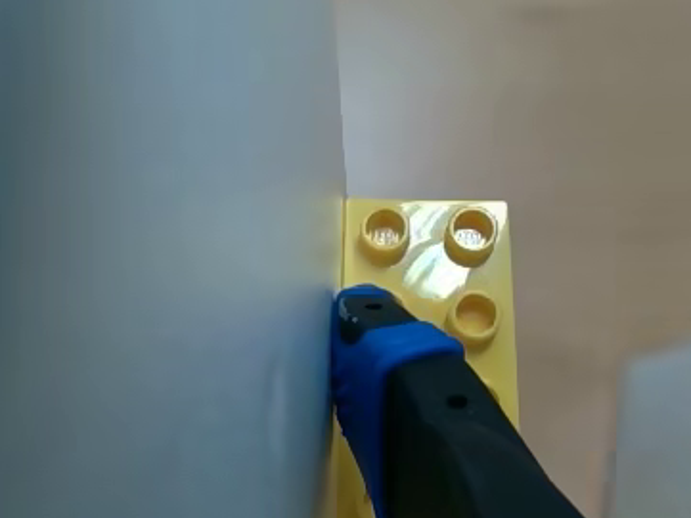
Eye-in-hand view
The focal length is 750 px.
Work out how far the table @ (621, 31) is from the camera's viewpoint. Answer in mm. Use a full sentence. Measured from the camera, the table @ (621, 31) is 245 millimeters away.
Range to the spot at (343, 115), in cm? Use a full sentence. The spot at (343, 115) appears at a camera distance of 21.2 centimeters.
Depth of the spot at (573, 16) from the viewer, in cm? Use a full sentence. Looking through the camera, the spot at (573, 16) is about 24.3 centimeters away.
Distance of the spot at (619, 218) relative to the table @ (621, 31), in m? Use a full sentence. The vector from the table @ (621, 31) to the spot at (619, 218) has a length of 0.070 meters.
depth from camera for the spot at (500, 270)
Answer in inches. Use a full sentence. Measured from the camera, the spot at (500, 270) is 5.9 inches away.
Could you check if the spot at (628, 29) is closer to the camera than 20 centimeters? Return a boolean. False
